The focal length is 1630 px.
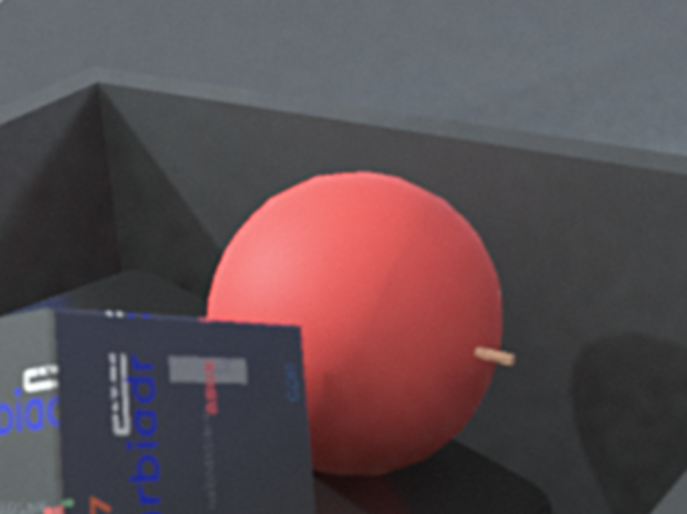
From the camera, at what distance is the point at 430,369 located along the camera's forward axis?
1.342 ft

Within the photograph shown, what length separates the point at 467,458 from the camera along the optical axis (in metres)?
0.48

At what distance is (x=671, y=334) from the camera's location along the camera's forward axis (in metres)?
0.47

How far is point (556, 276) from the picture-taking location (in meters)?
0.48

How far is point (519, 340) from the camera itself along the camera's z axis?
50.0 cm

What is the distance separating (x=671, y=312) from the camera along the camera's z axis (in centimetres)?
46.6

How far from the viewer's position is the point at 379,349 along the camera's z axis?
0.40 meters

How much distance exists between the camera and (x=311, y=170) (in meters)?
0.52

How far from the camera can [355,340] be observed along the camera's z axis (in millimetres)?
402
